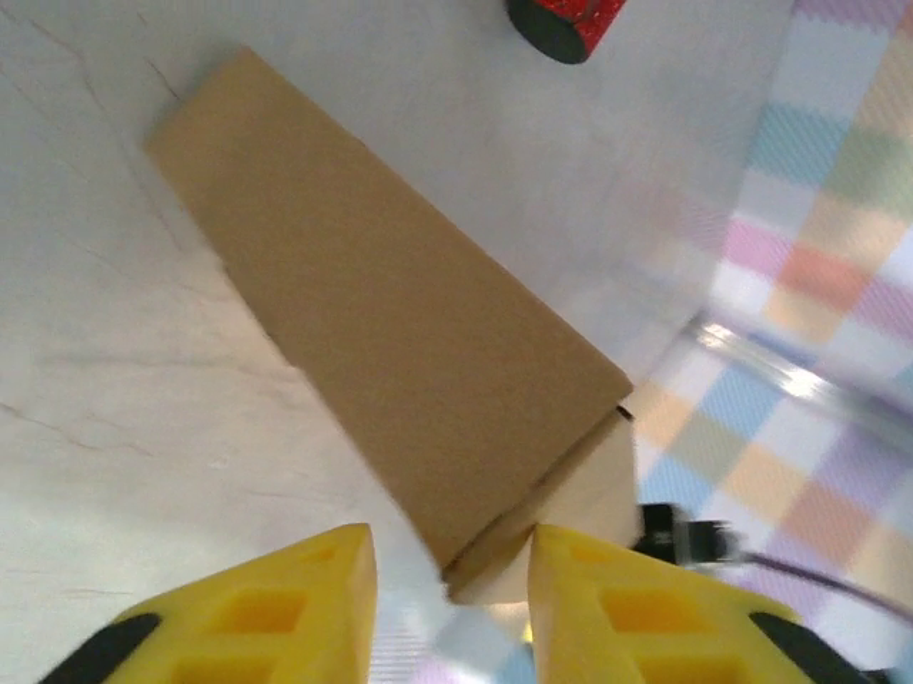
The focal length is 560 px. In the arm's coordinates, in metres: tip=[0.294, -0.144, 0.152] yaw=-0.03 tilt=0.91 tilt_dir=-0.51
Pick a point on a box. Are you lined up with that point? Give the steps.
Box: pixel (474, 399)
Going straight down, the gripper lands at: (453, 555)
Offset right in the picture ≈ 0.016 m
Offset up in the picture ≈ 0.018 m
Picture right, in the arm's axes = (cos(yaw), sin(yaw)) = (cos(-0.03), sin(-0.03)) = (1.000, -0.030)
Picture up, in the arm's axes = (-sin(yaw), cos(yaw)) = (0.030, 1.000)
Move = offset right × picture right + offset up × picture up = 0.016 × (1.000, -0.030) + 0.018 × (0.030, 1.000) = (0.017, 0.018) m
Target = tip + move = (0.294, -0.144) + (0.017, 0.018) = (0.311, -0.126) m
Length of the move = √(0.017² + 0.018²) = 0.025 m
Lined up (within 0.02 m)? 0.025 ≥ 0.02, so no
